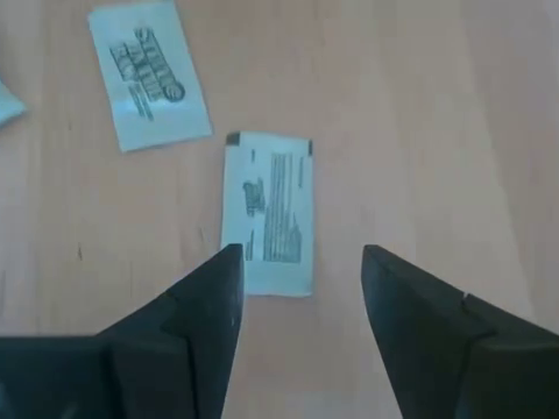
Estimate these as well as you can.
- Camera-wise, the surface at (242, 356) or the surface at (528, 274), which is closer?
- The surface at (242, 356).
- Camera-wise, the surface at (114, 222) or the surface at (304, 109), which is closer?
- The surface at (114, 222).
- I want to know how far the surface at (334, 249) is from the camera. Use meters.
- 0.146 m.
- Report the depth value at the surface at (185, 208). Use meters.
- 0.138 m.
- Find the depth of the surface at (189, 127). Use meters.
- 0.145 m.
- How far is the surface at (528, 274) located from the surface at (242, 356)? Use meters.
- 0.123 m.
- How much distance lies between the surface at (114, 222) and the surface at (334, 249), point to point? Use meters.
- 0.081 m.
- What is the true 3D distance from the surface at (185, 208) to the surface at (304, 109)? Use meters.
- 0.063 m.
